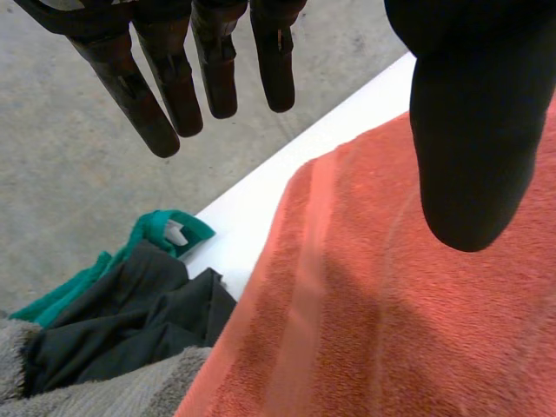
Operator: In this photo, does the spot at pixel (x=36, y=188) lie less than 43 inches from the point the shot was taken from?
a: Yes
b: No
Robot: a
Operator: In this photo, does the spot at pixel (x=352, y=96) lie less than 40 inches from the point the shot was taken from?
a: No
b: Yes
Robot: b
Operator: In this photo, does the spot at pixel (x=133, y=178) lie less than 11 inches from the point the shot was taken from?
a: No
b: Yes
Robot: a
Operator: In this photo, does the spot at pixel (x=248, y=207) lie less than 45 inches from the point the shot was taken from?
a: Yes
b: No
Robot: a
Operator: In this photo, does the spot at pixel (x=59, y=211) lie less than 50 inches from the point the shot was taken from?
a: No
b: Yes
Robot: b
